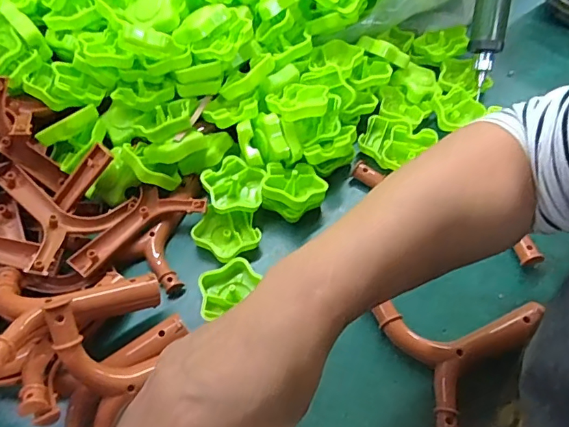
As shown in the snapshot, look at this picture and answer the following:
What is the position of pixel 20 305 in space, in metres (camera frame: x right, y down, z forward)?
(-0.218, 0.076, 0.375)

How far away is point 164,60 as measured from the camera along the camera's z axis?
1.612 ft

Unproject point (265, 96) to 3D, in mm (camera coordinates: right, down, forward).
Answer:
(-22, -133, 528)

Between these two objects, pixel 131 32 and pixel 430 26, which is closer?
pixel 131 32

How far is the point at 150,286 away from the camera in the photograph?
40.6 centimetres

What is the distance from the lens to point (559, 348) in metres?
0.243

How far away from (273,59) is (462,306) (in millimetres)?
327

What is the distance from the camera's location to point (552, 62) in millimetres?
644

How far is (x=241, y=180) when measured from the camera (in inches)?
19.93

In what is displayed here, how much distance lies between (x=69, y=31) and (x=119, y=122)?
0.120 meters

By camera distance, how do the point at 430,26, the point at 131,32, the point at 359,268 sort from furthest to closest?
1. the point at 430,26
2. the point at 131,32
3. the point at 359,268

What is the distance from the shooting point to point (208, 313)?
0.429 metres

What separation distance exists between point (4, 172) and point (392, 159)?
0.408 meters

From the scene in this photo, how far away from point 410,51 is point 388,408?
453 millimetres

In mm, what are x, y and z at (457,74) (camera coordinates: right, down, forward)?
(230, -185, 632)

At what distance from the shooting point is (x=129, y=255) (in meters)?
0.467

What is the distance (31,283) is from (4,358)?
0.130 metres

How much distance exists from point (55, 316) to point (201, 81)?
294mm

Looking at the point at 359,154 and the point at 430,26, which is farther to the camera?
the point at 430,26

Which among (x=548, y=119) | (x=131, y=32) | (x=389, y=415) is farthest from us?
(x=131, y=32)

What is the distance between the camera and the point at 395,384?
15.98 inches

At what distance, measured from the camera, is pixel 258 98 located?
20.75 inches

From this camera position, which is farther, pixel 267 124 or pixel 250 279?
pixel 267 124
